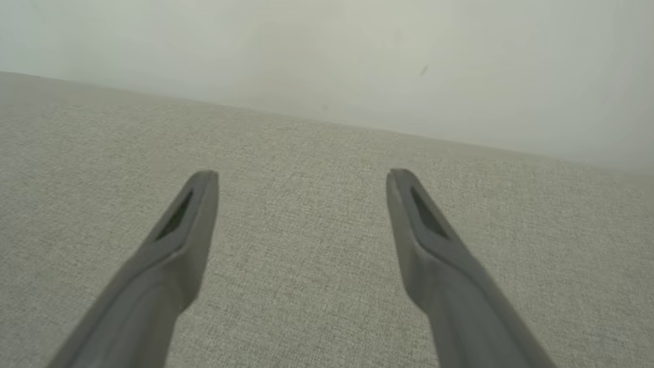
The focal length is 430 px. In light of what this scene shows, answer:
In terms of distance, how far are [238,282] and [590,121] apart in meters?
0.385

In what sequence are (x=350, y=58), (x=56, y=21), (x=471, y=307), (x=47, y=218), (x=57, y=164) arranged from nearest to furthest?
(x=471, y=307) → (x=47, y=218) → (x=57, y=164) → (x=350, y=58) → (x=56, y=21)

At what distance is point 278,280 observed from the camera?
217 mm

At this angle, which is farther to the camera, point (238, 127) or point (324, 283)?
point (238, 127)

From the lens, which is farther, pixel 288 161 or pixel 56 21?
pixel 56 21

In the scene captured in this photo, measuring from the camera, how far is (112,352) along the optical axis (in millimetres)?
64

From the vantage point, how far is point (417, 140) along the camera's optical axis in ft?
1.114

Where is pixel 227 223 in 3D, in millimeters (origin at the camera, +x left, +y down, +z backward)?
(58, 22, -248)

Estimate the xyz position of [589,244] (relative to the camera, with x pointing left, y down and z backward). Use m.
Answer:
(-0.146, 0.034, -0.243)

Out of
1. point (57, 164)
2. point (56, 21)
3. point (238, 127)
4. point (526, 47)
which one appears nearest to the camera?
point (57, 164)

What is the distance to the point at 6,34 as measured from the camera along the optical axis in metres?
0.615

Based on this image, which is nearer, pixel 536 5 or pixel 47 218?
pixel 47 218

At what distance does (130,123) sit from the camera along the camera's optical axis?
0.339 meters

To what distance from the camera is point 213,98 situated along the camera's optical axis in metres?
0.557

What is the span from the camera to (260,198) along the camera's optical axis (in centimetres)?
26.6

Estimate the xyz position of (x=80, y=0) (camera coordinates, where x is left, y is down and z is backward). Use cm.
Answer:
(33.1, -24.5, -53.0)

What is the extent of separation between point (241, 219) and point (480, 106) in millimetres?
308

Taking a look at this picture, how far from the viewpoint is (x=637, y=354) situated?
192mm

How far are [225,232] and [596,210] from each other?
0.226 metres

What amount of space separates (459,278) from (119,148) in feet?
0.956

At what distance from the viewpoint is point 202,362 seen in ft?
0.608

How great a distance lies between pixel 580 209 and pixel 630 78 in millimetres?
205

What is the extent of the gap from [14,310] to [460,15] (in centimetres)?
40.8
